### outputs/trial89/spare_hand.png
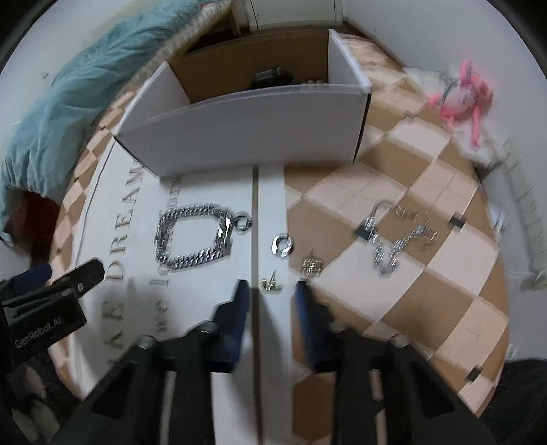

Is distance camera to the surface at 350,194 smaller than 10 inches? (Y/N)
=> Y
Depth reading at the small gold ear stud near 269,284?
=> 5.1 inches
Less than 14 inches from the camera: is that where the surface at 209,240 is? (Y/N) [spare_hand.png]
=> Y
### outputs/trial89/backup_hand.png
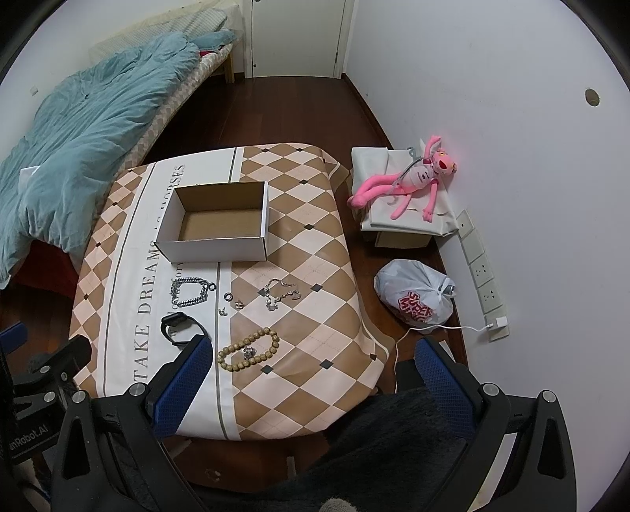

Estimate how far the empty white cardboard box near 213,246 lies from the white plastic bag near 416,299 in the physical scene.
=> 22.8 inches
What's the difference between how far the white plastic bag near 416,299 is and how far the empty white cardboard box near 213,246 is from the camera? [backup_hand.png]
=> 12.9 inches
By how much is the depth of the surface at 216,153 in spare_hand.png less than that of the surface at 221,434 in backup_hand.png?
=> 5.2 inches
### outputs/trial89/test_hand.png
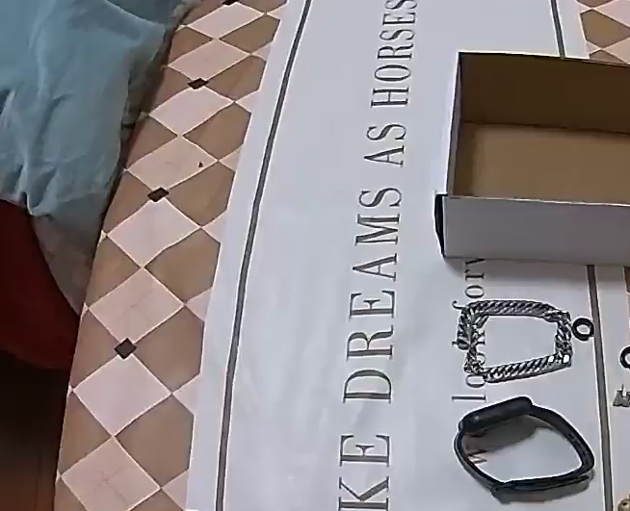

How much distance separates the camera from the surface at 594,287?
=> 13.2 inches
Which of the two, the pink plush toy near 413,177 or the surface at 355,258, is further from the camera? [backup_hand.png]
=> the surface at 355,258
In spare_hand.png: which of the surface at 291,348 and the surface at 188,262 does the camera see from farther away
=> the surface at 188,262
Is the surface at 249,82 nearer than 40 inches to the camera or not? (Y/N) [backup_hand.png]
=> N
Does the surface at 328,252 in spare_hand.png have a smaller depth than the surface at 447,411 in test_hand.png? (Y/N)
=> Y
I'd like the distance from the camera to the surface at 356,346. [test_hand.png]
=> 13.8 inches
